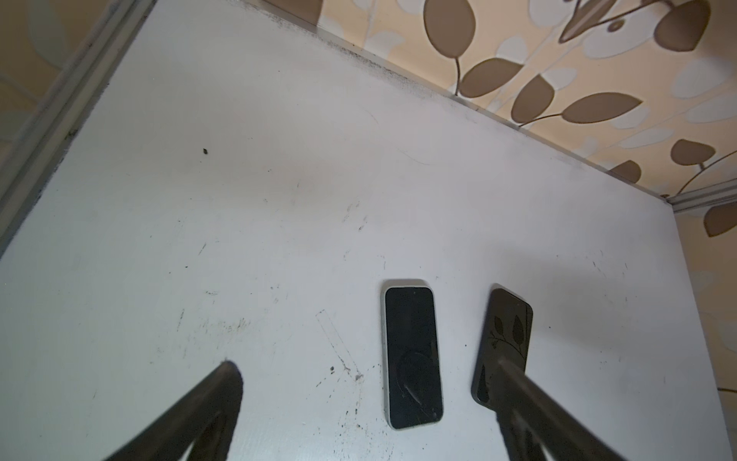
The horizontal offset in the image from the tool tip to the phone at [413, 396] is 0.056 metres right.
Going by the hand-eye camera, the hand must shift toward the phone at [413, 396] down.
